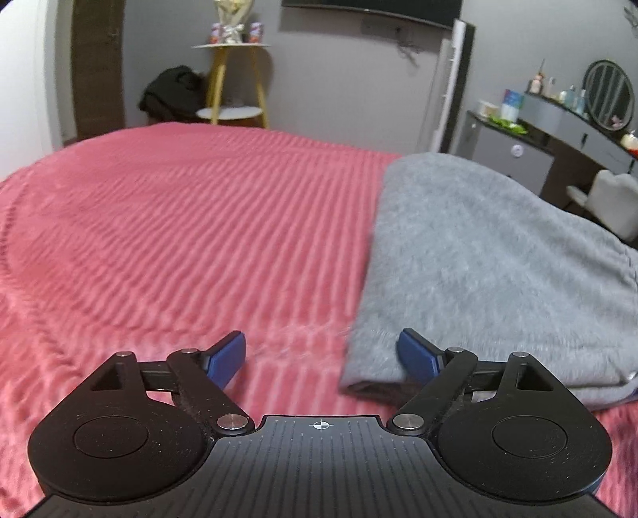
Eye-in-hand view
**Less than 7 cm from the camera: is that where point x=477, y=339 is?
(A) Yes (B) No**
B

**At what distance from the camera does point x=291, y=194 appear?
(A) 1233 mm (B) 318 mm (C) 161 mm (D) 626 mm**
B

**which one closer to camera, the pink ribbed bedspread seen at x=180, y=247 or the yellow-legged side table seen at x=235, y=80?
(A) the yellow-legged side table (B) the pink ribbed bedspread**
B

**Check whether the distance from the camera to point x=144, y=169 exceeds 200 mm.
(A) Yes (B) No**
A

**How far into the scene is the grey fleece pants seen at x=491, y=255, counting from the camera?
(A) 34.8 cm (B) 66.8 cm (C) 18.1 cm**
C

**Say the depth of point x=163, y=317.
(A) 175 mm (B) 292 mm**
A

